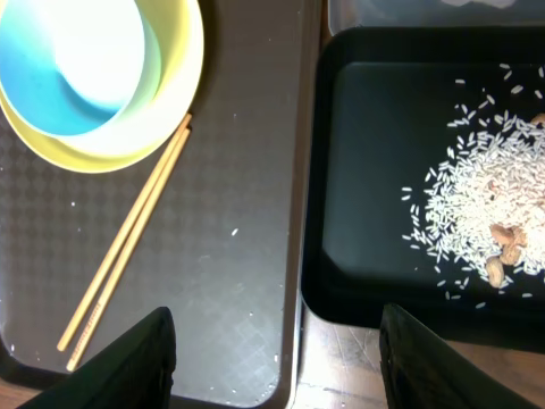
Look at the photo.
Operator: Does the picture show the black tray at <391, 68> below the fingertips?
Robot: No.
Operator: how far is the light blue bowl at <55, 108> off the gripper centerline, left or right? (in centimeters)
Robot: 17.1 centimeters left, roughly.
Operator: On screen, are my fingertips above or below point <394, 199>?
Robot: The fingertips appear below point <394, 199> in the photo.
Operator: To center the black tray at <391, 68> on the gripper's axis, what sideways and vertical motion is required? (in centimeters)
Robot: Move the gripper 8.2 centimeters right and 5.0 centimeters up.
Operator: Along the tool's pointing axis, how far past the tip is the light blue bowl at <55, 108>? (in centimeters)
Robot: 22.0 centimeters forward.
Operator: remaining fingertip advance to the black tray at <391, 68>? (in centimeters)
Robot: 19.8 centimeters or so.
